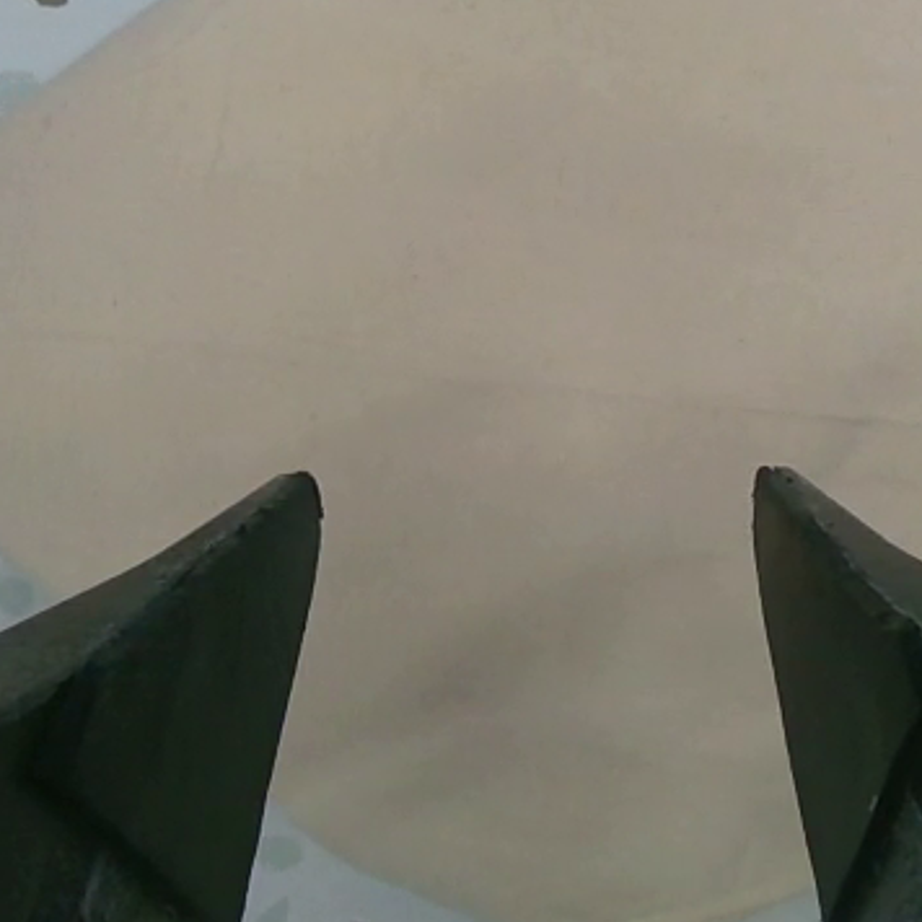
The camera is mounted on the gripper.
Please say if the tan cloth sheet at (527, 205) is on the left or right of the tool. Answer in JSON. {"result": "left"}
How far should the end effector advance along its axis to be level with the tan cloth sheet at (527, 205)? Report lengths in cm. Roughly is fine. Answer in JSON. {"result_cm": 14}
